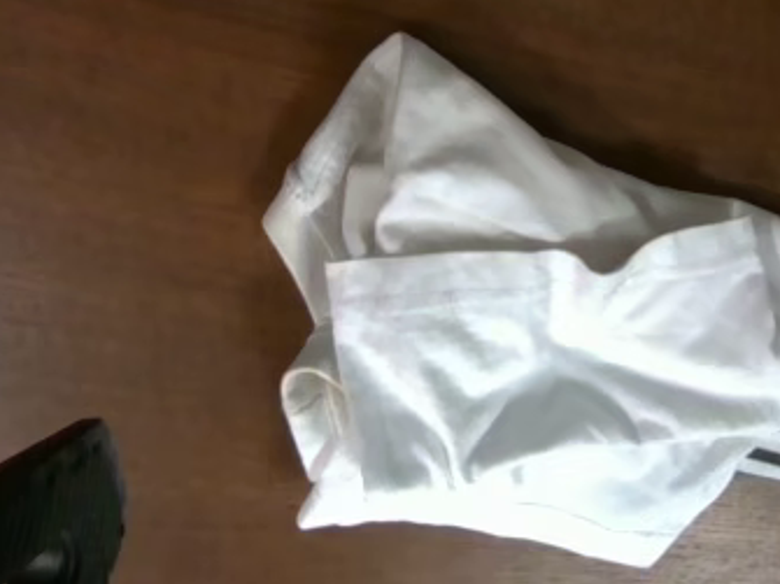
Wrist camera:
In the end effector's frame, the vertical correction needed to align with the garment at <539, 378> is 11.4 cm down.
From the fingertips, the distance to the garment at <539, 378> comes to 19.0 cm.
